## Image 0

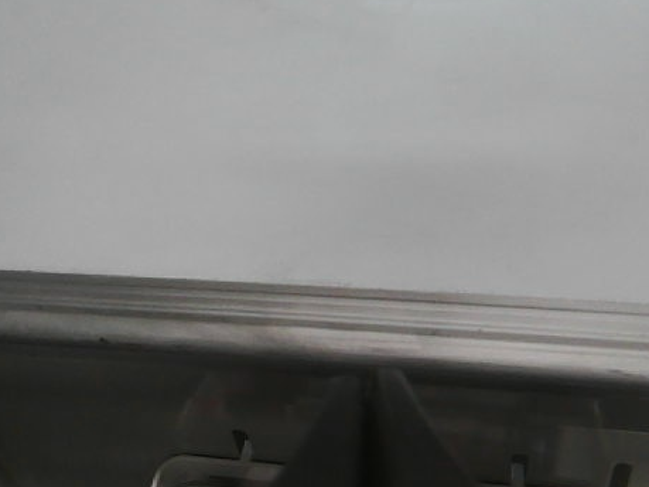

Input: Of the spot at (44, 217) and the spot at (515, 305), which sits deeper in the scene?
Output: spot at (44, 217)
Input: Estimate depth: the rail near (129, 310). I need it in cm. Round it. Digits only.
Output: 20
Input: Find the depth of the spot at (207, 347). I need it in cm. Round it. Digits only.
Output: 19
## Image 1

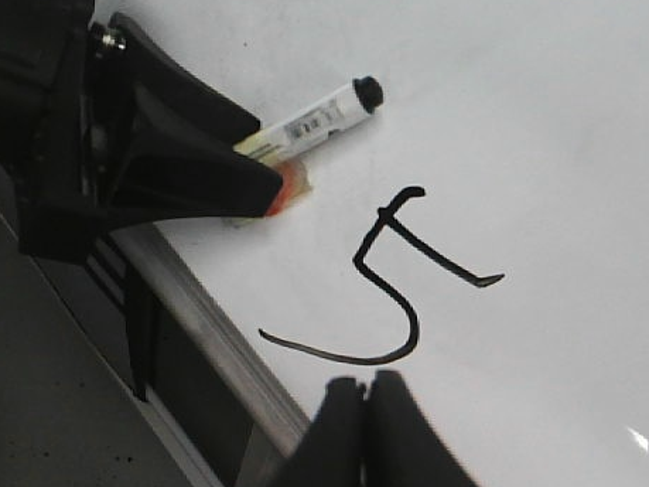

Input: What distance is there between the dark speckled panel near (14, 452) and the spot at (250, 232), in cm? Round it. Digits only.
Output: 104
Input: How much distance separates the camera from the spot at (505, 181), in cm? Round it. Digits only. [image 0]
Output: 18
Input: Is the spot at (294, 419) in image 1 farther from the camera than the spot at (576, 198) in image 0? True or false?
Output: True.
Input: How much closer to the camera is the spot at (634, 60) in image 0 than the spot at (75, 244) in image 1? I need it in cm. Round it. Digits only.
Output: 7
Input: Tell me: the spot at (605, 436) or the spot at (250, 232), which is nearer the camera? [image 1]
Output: spot at (605, 436)
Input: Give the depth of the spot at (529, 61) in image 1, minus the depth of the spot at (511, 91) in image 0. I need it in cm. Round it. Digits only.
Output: 9
